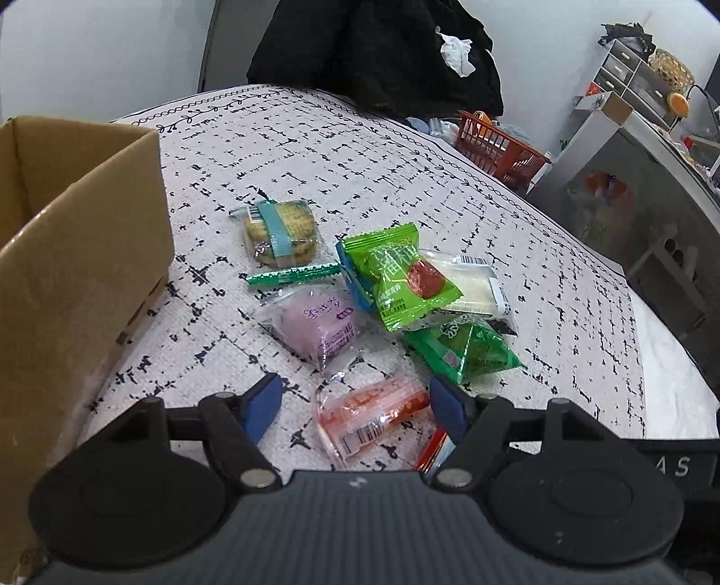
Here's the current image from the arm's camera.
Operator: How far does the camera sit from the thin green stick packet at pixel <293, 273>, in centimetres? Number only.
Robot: 19.7
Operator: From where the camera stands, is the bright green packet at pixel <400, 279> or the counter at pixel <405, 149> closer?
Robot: bright green packet
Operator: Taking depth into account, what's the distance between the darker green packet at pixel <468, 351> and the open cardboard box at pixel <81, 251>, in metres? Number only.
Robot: 0.173
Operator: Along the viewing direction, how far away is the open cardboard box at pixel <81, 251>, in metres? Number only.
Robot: 0.084
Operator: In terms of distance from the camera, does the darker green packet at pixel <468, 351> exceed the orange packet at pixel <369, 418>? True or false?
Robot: true
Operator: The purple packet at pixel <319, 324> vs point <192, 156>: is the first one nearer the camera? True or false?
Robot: true
